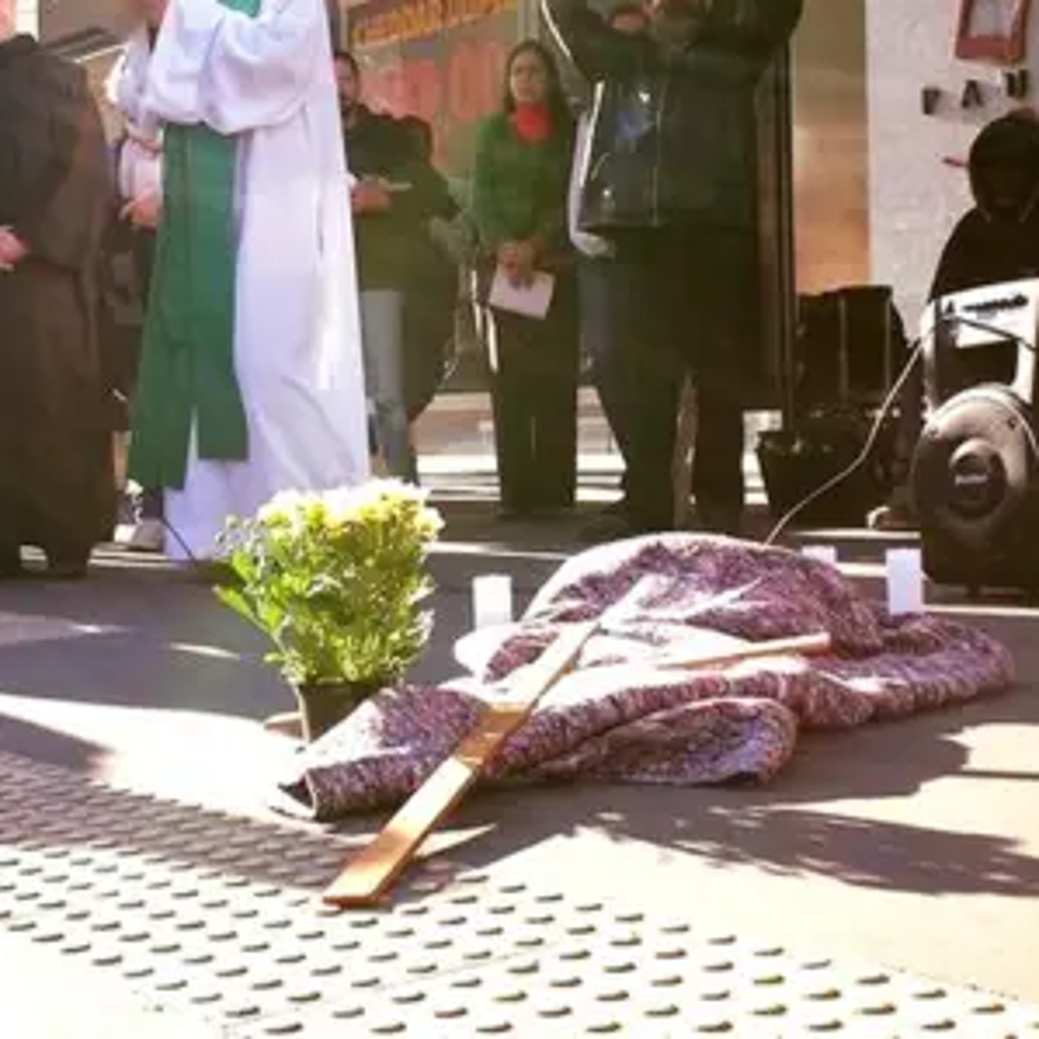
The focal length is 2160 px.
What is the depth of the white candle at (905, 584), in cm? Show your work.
Opposite edges: (903, 547), (906, 614)
Real size ≈ 13.7 cm
Size in pixels = √((906 - 903)² + (614 - 547)²) = 67 px
Distance = focal length · real size / size in pixels = 2160 · 13.7 / 67 = 441.7 cm
